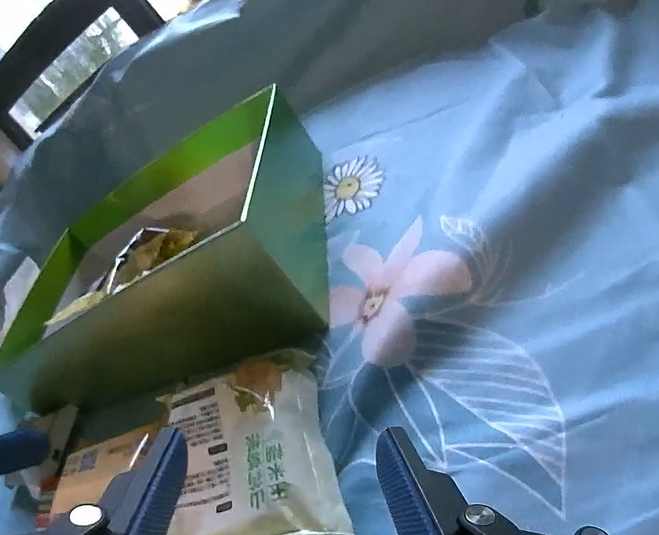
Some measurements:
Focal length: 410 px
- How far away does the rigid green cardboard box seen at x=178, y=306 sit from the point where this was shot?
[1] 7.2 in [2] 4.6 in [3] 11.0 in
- [1] 7.2 in
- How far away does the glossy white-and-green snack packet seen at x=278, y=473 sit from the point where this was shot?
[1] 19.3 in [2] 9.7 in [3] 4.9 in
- [3] 4.9 in
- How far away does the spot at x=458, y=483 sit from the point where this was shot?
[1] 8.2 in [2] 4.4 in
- [2] 4.4 in
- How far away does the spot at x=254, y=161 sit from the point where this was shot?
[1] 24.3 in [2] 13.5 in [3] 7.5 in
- [2] 13.5 in
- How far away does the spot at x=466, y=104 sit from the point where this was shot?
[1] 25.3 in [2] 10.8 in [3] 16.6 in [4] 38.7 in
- [2] 10.8 in
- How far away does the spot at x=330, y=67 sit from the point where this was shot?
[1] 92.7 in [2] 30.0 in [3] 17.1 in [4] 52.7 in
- [3] 17.1 in
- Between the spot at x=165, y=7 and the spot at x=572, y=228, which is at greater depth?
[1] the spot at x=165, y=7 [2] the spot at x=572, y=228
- [1] the spot at x=165, y=7
